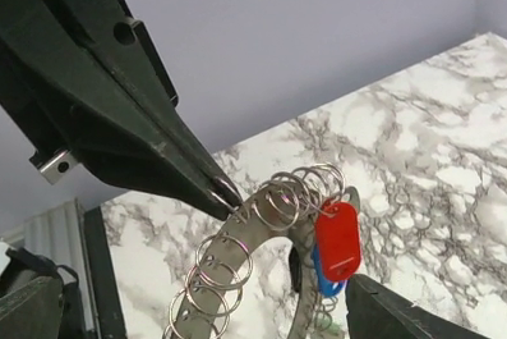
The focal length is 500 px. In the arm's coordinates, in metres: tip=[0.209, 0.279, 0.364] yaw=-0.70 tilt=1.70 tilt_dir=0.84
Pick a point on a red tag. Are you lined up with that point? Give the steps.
Red tag: pixel (339, 239)
Where the gripper would land if lowered vertically: below the image
Error right in the image ≈ 0.045 m
Error up in the image ≈ 0.047 m
Image right, in the arm's axes = (cos(yaw), sin(yaw)) = (cos(-0.70), sin(-0.70)) = (0.765, -0.644)
Image up, in the arm's axes = (-sin(yaw), cos(yaw)) = (0.644, 0.765)
Move = error right · image right + error up · image up = 0.045 · (0.765, -0.644) + 0.047 · (0.644, 0.765) = (0.065, 0.007) m
Goal = tip + move = (0.209, 0.279) + (0.065, 0.007) = (0.274, 0.286) m
Distance to move = √(0.065² + 0.007²) = 0.065 m
Lined up (within 0.02 m)? 0.065 ≥ 0.02, so no
